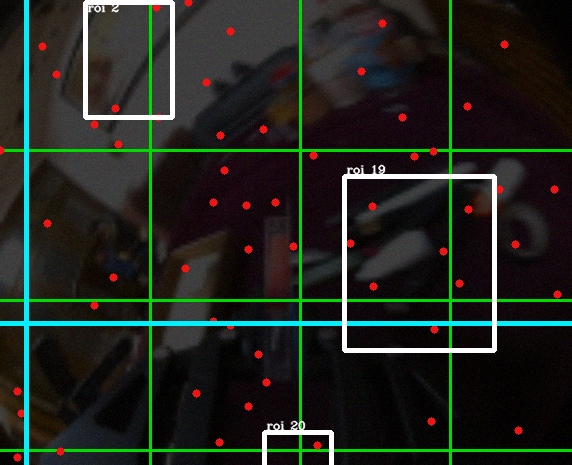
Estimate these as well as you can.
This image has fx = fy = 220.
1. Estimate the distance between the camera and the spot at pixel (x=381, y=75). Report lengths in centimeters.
26.7 centimetres
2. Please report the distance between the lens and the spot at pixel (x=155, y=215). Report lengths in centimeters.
133.6 centimetres
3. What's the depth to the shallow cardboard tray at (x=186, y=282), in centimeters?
41.7 centimetres
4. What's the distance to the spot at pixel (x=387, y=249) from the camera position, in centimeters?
17.8 centimetres
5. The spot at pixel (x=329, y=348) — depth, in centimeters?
7.1 centimetres
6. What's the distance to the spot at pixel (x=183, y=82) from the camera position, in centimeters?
136.3 centimetres
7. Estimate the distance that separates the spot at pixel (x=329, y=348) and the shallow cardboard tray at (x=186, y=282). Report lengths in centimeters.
40.4 centimetres
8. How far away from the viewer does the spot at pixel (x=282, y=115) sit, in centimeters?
49.9 centimetres
